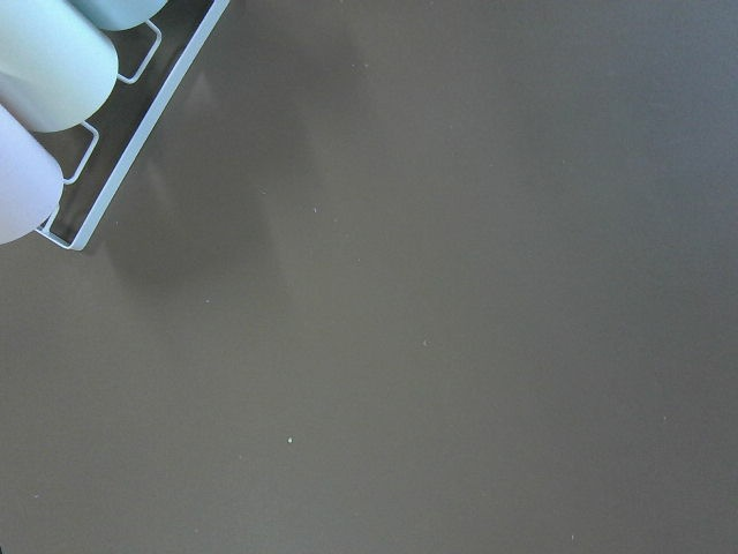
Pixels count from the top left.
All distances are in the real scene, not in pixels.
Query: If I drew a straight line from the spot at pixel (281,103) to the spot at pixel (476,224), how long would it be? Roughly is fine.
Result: 17 centimetres
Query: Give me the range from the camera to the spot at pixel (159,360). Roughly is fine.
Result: 39 centimetres
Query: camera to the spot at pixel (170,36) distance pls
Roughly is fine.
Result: 40 centimetres
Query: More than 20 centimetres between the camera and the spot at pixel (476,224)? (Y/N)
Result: Y
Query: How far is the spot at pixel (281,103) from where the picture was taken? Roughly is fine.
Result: 39 centimetres
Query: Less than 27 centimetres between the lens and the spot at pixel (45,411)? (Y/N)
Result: N
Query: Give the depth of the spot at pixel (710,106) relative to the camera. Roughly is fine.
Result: 37 centimetres
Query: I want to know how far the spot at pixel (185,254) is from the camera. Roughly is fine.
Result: 39 centimetres
